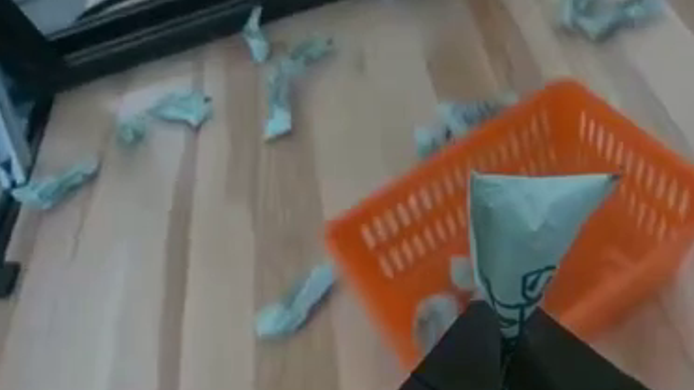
Need depth of the spot at (497, 101) from the camera. Answer in cm. 38.7 cm
Tell me how far into the scene the spot at (469, 27) sits, measured from the camera. Answer in cm. 45.0 cm
Estimate the camera's range to the spot at (15, 334). Answer in cm. 40.3 cm
What is the depth value of the spot at (27, 53)? Answer in cm. 55.5 cm
What distance is the spot at (118, 189) from the camera at? Answer in cm. 46.2 cm
